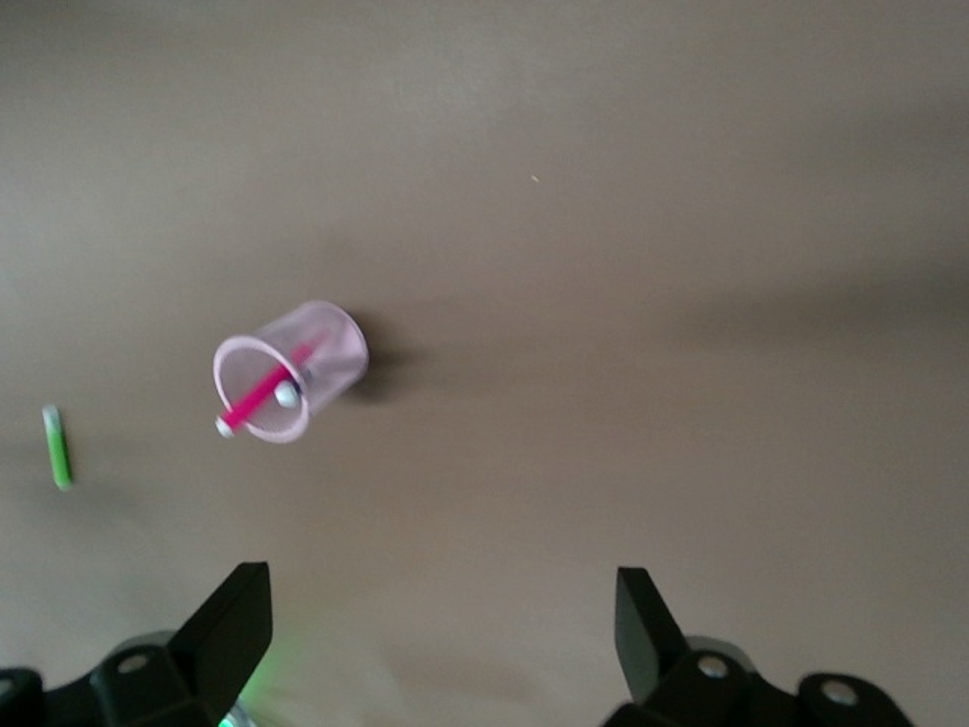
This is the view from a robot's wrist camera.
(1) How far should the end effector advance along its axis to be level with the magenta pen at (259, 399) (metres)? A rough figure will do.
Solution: 0.31 m
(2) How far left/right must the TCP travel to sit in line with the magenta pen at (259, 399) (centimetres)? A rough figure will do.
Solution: left: 17 cm
